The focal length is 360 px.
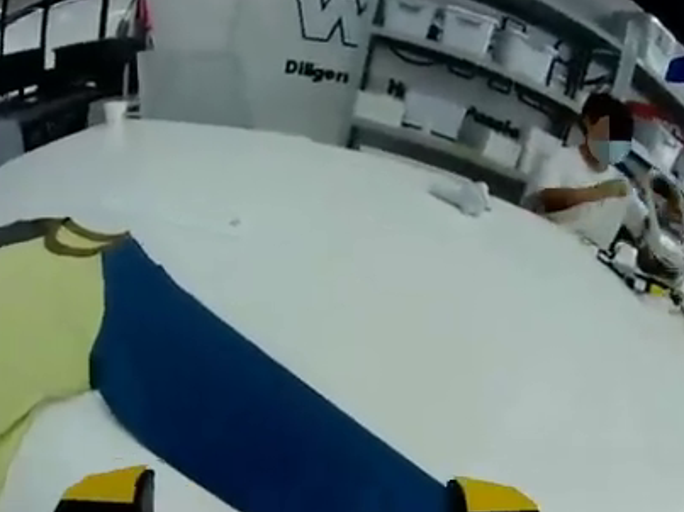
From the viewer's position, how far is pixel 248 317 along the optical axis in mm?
319

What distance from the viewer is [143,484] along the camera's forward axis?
0.07m

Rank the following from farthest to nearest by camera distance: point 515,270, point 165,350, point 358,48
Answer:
point 358,48, point 515,270, point 165,350

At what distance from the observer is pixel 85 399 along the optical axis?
199 millimetres

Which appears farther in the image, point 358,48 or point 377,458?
point 358,48

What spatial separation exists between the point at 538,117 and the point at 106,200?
9.053 feet

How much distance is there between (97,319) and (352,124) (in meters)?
1.90

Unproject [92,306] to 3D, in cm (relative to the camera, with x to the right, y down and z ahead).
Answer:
(-23.2, 4.0, 27.6)

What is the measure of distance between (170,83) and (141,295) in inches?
43.37

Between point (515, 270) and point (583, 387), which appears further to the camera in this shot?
point (515, 270)

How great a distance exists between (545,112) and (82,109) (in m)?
3.25

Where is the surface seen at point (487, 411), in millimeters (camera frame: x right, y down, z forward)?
(138, 135, 288)

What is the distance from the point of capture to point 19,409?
0.17 meters

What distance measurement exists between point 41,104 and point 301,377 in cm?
240.1

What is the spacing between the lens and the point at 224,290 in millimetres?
345

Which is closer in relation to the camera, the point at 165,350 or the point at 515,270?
the point at 165,350

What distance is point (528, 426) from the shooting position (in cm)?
28.0

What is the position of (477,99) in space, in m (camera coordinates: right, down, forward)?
(0.989, -1.146, 2.282)

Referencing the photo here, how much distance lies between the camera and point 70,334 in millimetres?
240

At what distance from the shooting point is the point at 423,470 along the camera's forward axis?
0.731 feet

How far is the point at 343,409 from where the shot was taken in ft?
0.84

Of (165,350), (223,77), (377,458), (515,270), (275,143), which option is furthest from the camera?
(223,77)

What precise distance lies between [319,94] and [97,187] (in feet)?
7.21
